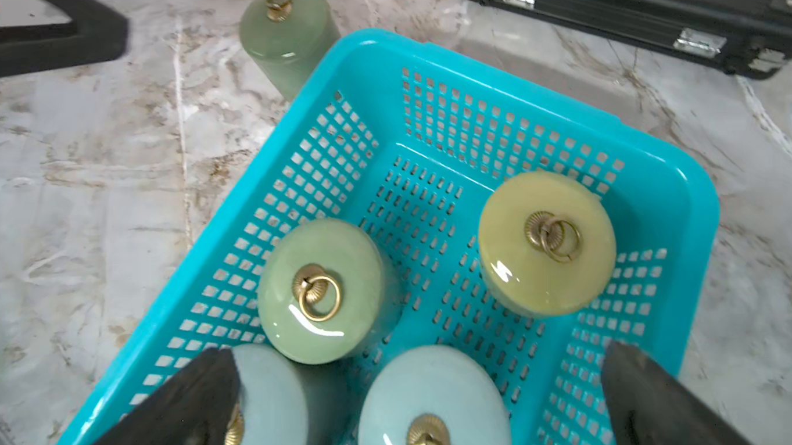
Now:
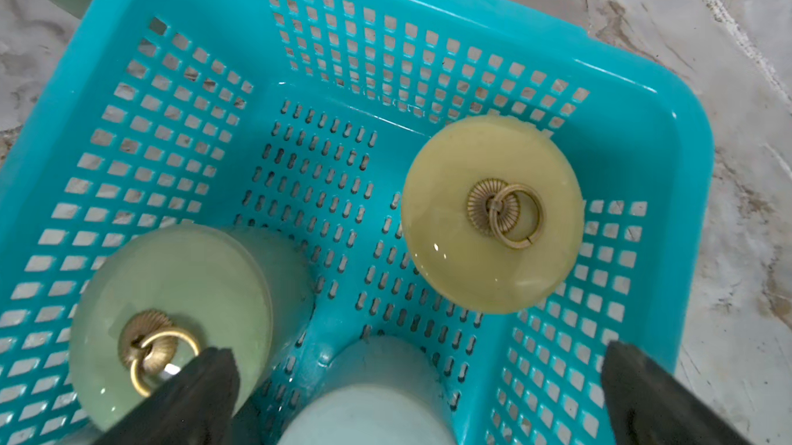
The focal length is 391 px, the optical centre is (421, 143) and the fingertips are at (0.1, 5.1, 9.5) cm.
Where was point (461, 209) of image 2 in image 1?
[521, 229]
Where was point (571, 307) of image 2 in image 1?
[608, 334]
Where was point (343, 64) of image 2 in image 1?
[444, 132]
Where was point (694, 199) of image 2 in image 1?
[701, 245]
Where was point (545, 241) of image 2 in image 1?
[582, 260]
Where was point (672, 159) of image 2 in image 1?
[684, 214]
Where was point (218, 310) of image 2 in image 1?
[353, 272]
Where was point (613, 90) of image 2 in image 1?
[641, 162]
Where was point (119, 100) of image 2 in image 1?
[309, 137]
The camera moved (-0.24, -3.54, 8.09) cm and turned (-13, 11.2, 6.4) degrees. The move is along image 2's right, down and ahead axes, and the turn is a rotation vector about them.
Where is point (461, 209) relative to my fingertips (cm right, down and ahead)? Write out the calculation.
In image 1: (521, 229)
Lens distortion: small
With the camera's turn undone = (521, 229) rotated by (13, -11.2, -6.4) degrees = (445, 131)
Disparity in y = 131 − 209 = -78 px
Pixels from centre = 131 − 143 = -12 px
Depth = (focal length × move down − pixels from centre × move ahead) / disparity = (391 × (-3.54) − (-12) × 8.09) / (-78) = (-1384.14 − (-97.08)) / (-78) = -1287.06 / (-78) = 16.5 cm
Right of the camera ≈ 1.7 cm
Down from the camera ≈ 2.6 cm
Offset = (right, down, depth) − fingertips = (1.7, 2.6, 16.5) − (0.1, 5.1, 9.5) = (1.6, -2.5, 7.0) cm
If I closed now, would that point be between the fingertips? no
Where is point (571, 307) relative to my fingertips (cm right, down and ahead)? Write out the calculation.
In image 1: (608, 334)
Lens distortion: small
With the camera's turn undone = (608, 334) rotated by (13, -11.2, -6.4) degrees = (524, 210)
Disparity in y = 210 − 307 = -97 px
Pixels from centre = 210 − 143 = 67 px
Depth = (focal length × move down − pixels from centre × move ahead) / disparity = (391 × (-3.54) − 67 × 8.09) / (-97) = (-1384.14 − 542.03) / (-97) = -1926.17 / (-97) = 19.9 cm
Right of the camera ≈ 7.6 cm
Down from the camera ≈ 7.8 cm
Offset = (right, down, depth) − fingertips = (7.6, 7.8, 19.9) − (0.1, 5.1, 9.5) = (7.5, 2.7, 10.4) cm
If I closed now, would that point be between the fingertips? no
